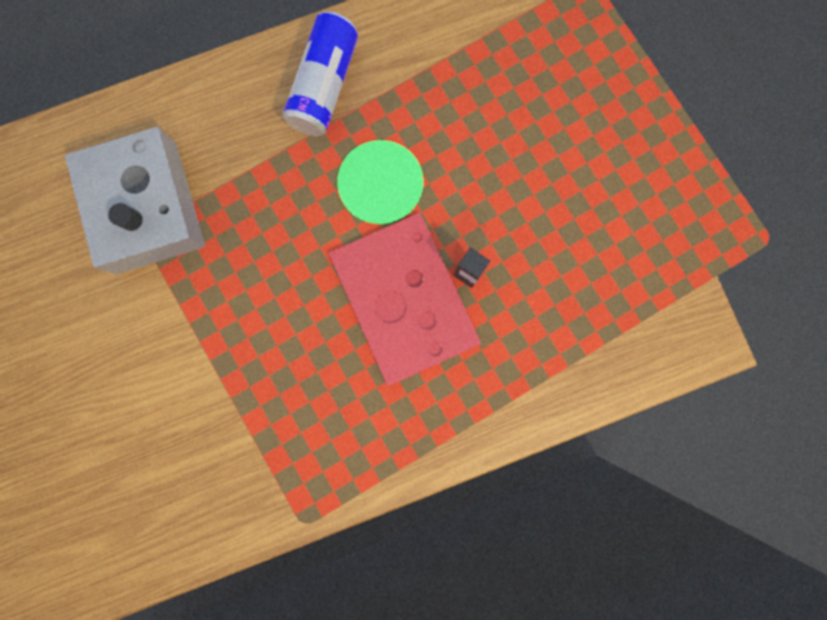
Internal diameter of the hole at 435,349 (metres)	0.017
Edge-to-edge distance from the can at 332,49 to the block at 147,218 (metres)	0.139
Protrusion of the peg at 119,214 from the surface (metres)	0.024
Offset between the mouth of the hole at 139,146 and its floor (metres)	0.006
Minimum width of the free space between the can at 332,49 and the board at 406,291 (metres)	0.134
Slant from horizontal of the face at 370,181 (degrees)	0
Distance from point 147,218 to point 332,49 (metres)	0.287
